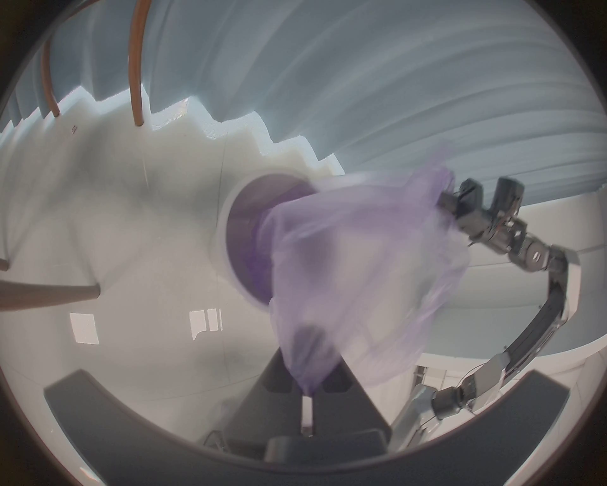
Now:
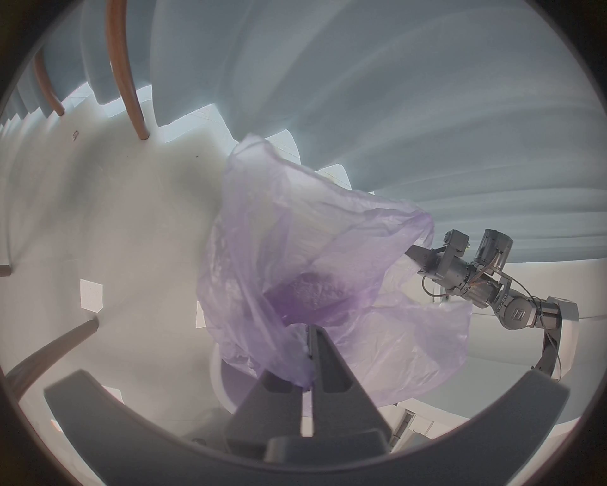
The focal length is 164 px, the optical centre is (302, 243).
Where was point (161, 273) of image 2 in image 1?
[162, 230]
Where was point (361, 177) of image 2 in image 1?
[321, 143]
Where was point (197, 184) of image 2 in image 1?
[188, 157]
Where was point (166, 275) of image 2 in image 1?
[167, 231]
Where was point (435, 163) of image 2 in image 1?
[378, 118]
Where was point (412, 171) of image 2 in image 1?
[361, 129]
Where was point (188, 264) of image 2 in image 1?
[185, 220]
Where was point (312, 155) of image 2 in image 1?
[278, 127]
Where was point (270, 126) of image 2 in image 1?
[242, 106]
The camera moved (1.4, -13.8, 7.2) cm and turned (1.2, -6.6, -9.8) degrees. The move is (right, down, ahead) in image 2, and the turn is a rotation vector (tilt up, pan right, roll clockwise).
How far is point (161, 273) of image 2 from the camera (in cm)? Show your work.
Match in image 1: (162, 230)
Lens distortion: too large to triangulate
Depth by eye ~ 27.3 cm
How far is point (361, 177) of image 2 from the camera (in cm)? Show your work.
Match in image 1: (321, 143)
Lens distortion: too large to triangulate
Depth by eye ~ 50.1 cm
